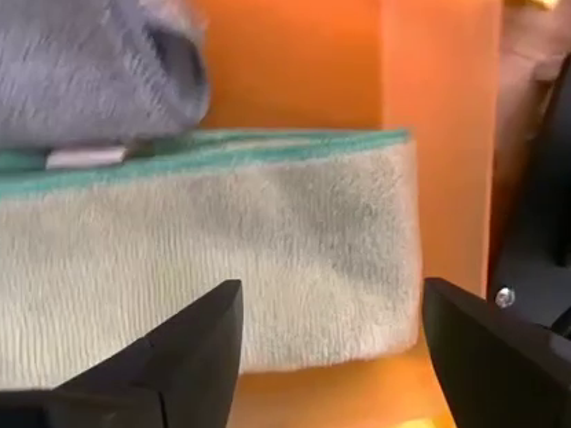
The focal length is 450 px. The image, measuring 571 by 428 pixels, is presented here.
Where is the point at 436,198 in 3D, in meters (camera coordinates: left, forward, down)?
(-0.071, 0.209, -0.007)

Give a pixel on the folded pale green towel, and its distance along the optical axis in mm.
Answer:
[124, 263], 147 mm

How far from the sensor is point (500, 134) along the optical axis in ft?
0.691

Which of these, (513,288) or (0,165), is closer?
(0,165)

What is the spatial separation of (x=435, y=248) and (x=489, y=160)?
0.050 meters

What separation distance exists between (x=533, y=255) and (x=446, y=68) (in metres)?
0.094

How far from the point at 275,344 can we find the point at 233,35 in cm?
12.2

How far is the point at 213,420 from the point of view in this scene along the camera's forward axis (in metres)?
0.081

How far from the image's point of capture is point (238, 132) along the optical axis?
17.8 cm

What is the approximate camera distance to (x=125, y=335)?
0.147 m

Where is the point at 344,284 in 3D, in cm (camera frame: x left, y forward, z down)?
(-2.2, 16.4, 2.6)

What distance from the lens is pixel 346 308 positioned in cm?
16.4

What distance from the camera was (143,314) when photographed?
14.8 centimetres

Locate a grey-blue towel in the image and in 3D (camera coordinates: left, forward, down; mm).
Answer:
[14, 55], at (79, 132, -46)

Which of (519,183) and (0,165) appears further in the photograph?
(519,183)

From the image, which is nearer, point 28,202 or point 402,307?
point 28,202

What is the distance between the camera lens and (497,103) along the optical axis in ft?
0.681

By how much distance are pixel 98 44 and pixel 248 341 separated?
0.106 m

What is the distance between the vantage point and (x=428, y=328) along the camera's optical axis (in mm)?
101
